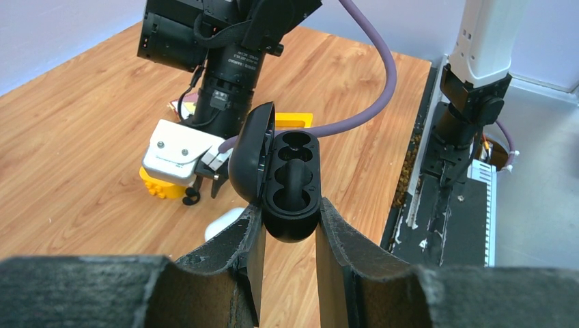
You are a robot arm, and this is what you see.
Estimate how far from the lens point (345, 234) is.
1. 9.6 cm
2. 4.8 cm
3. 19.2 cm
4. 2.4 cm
1.
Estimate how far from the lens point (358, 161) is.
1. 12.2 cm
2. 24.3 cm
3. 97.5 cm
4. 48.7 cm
4.
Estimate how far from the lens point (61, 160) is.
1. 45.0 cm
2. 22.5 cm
1.
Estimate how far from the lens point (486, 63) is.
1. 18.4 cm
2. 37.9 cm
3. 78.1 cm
2.
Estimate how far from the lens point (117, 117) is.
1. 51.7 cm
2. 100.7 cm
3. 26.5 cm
1.
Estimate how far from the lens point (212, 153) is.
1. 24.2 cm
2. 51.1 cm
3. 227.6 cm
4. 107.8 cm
1.
